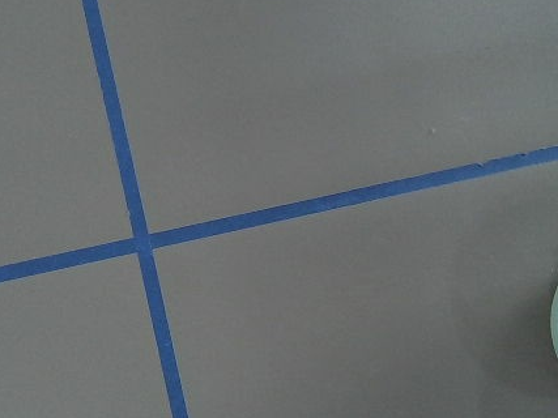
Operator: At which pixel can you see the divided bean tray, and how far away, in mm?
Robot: This photo doesn't show any divided bean tray.
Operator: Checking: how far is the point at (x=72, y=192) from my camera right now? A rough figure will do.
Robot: It's about 393 mm away.
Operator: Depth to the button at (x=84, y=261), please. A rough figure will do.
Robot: I don't see a button.
